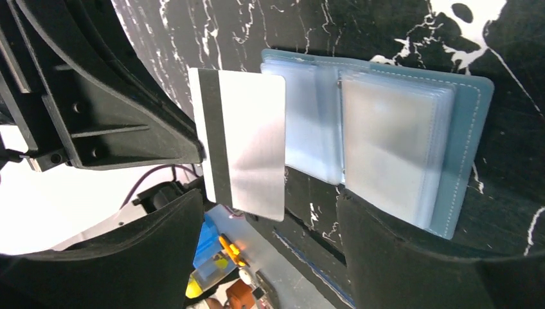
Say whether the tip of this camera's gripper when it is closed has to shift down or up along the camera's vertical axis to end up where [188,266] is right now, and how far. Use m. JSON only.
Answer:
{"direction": "down", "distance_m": 0.027}

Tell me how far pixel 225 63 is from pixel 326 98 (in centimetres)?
14.9

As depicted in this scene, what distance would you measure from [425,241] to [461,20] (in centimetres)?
9.4

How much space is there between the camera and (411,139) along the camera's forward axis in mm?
147

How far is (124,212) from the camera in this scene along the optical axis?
0.42m

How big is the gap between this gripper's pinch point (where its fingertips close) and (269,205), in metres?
0.01

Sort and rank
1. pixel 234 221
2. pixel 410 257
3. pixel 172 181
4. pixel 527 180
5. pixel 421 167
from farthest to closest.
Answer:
pixel 234 221 > pixel 172 181 > pixel 421 167 > pixel 527 180 > pixel 410 257

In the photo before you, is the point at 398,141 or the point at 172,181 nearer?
the point at 398,141

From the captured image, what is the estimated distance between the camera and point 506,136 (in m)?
0.12

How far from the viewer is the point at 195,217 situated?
129 millimetres

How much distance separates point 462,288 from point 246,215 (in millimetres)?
486

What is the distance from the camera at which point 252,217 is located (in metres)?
0.50

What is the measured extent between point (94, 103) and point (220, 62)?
6.35 inches

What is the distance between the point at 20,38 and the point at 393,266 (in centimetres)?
20.0

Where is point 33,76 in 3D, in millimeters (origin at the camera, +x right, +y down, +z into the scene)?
(-131, -44, 150)

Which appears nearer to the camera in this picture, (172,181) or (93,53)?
(93,53)

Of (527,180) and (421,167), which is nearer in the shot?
(527,180)

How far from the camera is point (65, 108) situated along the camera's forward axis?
16.0cm

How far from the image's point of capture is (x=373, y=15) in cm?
14.2

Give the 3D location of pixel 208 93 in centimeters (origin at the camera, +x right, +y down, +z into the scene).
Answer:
(-3.3, -3.3, 14.3)

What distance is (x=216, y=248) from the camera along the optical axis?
0.85 metres

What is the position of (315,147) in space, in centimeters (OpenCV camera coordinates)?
(3.3, -0.8, 21.6)

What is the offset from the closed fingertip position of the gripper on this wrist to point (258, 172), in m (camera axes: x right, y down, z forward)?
(-0.006, -0.011, 0.004)

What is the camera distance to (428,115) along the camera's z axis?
134 mm

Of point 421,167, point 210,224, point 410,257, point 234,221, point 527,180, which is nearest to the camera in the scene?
point 410,257

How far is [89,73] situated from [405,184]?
0.19 meters

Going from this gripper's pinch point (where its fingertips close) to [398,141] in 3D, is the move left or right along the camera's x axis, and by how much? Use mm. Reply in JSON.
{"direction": "right", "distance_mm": 72}
